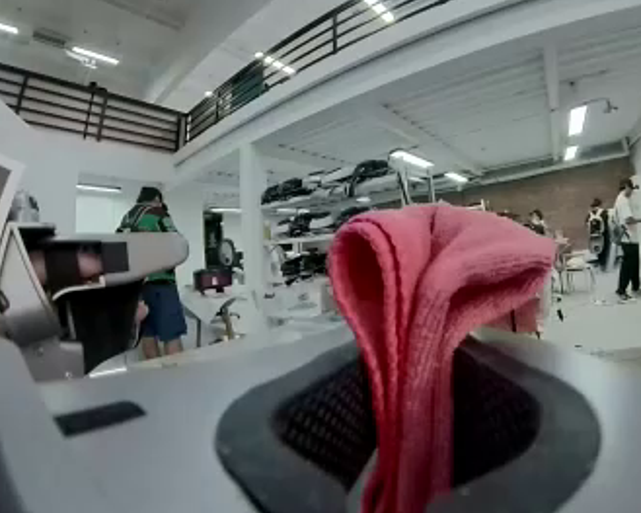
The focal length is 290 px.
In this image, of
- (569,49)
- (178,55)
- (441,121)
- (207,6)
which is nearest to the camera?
(569,49)

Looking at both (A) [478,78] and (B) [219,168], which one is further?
(B) [219,168]

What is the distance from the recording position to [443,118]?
3343 mm

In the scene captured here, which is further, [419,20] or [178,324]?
[178,324]

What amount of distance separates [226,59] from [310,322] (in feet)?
20.860

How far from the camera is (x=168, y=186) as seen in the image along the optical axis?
594.0cm

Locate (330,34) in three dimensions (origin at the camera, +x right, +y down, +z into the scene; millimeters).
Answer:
(-42, -2523, 2838)

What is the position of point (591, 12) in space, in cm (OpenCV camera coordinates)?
(167.2, -153.1, 90.9)

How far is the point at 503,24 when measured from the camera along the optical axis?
135.9 cm

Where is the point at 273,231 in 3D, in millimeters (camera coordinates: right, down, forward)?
(-539, -279, 3502)

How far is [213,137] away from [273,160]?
1002 millimetres

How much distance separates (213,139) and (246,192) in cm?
120.4

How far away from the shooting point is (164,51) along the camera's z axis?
19.759 feet

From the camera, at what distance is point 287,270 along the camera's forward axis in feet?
11.470

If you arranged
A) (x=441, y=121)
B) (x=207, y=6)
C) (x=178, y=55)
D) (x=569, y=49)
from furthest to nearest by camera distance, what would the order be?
(x=178, y=55) → (x=207, y=6) → (x=441, y=121) → (x=569, y=49)

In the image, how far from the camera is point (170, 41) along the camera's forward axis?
5.716 m

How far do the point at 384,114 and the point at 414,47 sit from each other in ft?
4.105

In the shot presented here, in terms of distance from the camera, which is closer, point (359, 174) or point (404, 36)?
point (404, 36)

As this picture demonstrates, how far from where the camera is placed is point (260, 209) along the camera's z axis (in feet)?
11.896

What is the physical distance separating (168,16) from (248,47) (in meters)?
1.961

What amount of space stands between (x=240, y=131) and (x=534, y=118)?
13.591ft

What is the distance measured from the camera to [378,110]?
306.1 centimetres

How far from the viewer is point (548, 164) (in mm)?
4740
